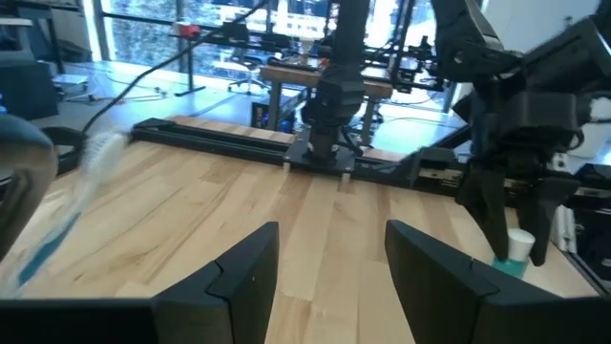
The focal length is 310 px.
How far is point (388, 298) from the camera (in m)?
0.311
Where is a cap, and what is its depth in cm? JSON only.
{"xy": [520, 238], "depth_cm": 26.3}
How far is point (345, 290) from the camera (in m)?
0.314
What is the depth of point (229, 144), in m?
0.597
